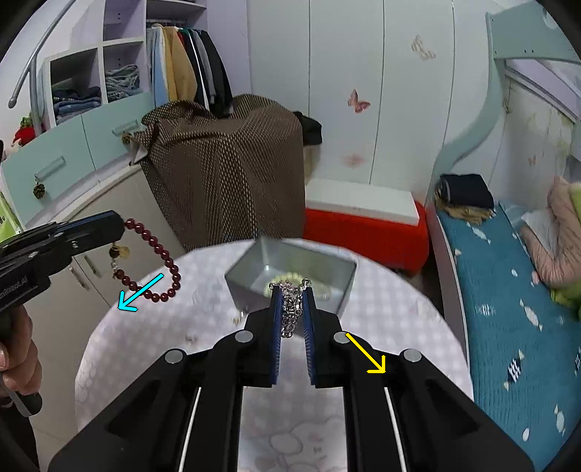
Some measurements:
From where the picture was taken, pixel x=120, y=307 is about 29.5 cm away.
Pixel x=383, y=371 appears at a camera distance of 6.4 cm.
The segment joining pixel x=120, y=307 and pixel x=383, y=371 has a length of 40.5 cm.
